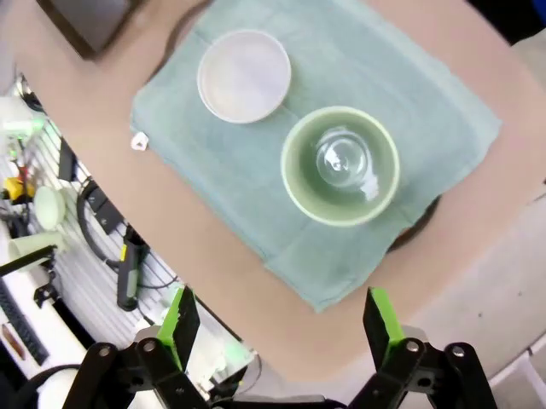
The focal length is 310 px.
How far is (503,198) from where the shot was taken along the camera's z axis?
33.9 cm

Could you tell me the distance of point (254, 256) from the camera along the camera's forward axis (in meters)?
0.432

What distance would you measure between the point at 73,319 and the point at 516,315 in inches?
74.52

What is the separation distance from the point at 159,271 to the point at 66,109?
0.399m

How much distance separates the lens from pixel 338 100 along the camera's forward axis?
0.360 metres

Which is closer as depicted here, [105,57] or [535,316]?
[105,57]

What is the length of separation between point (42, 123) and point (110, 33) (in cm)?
44.4

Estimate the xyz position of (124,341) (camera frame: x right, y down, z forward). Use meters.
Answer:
(-0.413, 0.355, 0.724)

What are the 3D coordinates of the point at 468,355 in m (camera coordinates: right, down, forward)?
(0.065, 0.048, 0.082)

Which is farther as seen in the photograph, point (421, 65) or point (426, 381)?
point (421, 65)

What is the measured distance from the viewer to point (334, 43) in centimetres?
34.2

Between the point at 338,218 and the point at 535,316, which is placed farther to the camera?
the point at 535,316

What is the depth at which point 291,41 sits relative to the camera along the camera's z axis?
0.357 metres

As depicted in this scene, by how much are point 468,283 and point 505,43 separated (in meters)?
1.226

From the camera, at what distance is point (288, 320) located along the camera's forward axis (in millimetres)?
439

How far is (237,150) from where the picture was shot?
1.313 ft

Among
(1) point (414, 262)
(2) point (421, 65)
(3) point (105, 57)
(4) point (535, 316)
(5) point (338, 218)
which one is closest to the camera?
(5) point (338, 218)

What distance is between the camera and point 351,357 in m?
0.429

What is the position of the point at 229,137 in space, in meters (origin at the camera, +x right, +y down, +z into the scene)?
(-0.063, -0.098, 0.400)

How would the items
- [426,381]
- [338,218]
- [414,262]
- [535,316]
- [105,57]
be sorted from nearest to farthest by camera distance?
[426,381] < [338,218] < [414,262] < [105,57] < [535,316]

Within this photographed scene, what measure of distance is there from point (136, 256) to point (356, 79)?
1.787 feet

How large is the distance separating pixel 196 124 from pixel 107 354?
14.32 inches

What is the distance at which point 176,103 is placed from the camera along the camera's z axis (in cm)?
40.0
